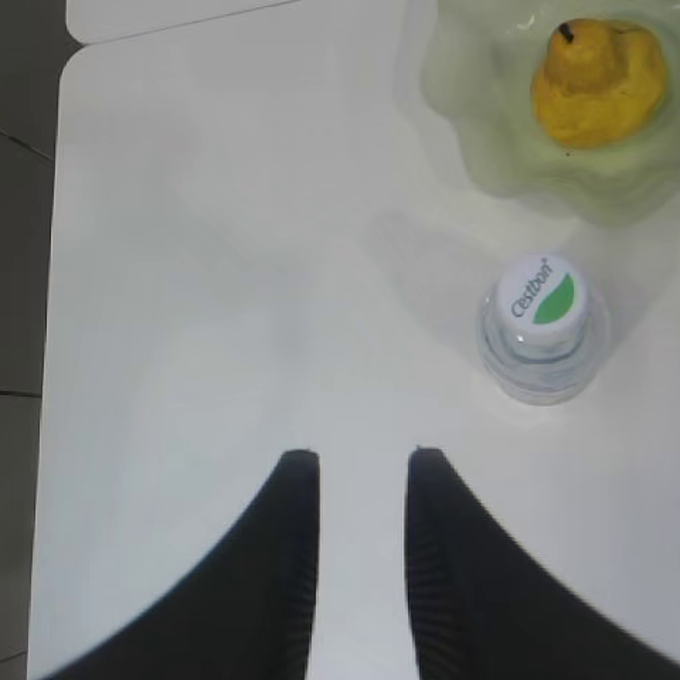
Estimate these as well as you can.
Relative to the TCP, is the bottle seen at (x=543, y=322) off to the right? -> yes
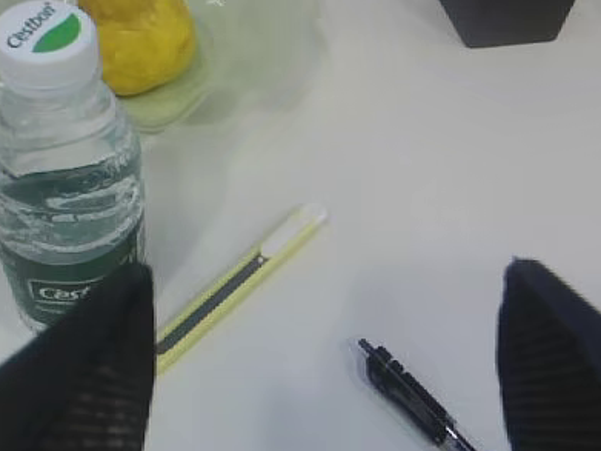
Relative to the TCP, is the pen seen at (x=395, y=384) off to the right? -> yes
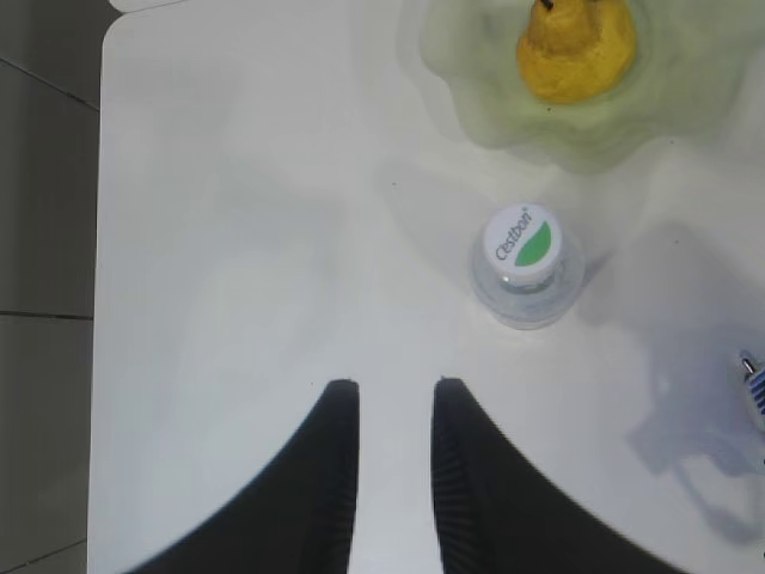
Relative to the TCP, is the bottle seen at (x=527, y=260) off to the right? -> yes
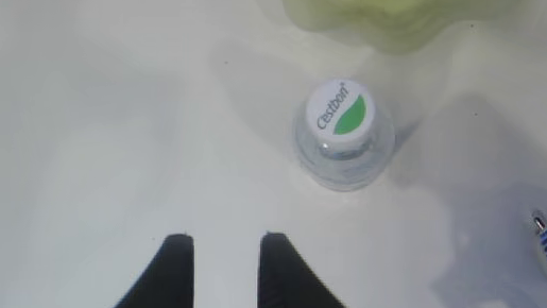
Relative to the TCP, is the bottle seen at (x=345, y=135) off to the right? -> yes
